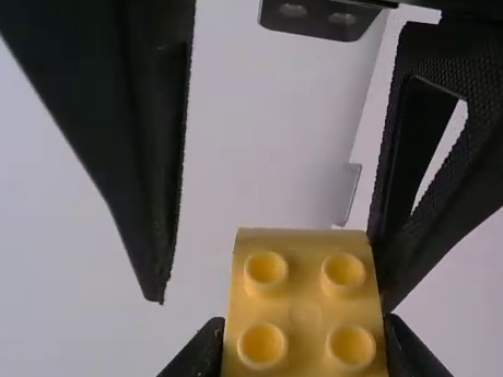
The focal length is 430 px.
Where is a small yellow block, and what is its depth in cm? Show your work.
Pixel: (304, 352)
Edge pixels: (225, 327), (383, 327)
Apparent size = 383 - 225 = 158 px
True size ~ 3.2 cm
Depth = focal length * true size / apparent size = 430 * 3.2 / 158 = 8.7 cm
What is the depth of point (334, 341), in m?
0.08
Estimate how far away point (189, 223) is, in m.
0.43
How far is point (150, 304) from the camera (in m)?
0.43
